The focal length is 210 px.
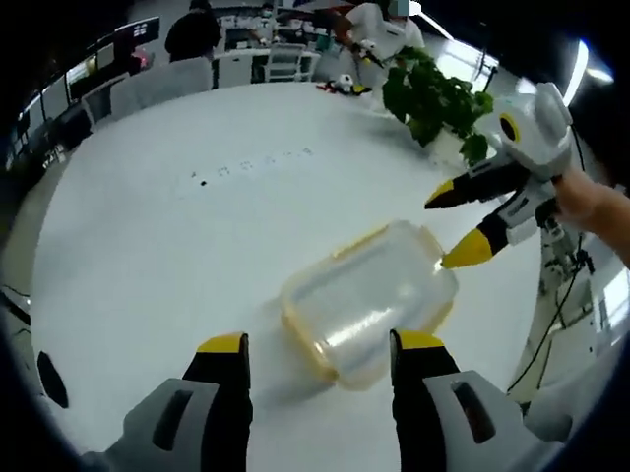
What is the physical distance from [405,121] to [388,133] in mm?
68

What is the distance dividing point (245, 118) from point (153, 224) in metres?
0.359

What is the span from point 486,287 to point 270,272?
1.229 ft

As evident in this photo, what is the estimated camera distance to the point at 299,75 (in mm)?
2077

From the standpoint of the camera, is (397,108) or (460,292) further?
(397,108)

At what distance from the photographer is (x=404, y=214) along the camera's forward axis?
343 millimetres

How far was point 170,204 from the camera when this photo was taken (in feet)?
0.834

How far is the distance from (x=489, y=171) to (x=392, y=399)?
27.5cm

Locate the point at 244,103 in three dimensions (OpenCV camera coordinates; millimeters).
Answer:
(-227, -401, 507)

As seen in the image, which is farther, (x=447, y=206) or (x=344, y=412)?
(x=447, y=206)

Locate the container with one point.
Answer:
(373, 303)

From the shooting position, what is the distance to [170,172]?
0.290 m

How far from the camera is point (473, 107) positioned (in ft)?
1.128

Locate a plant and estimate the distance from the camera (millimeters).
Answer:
(433, 98), 355 millimeters

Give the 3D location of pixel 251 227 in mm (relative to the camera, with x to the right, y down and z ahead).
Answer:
(-89, -12, 262)

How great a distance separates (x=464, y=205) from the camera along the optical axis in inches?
16.63

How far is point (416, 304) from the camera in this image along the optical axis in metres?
0.245

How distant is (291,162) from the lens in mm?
360

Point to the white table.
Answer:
[148, 247]

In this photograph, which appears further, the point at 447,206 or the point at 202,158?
the point at 202,158
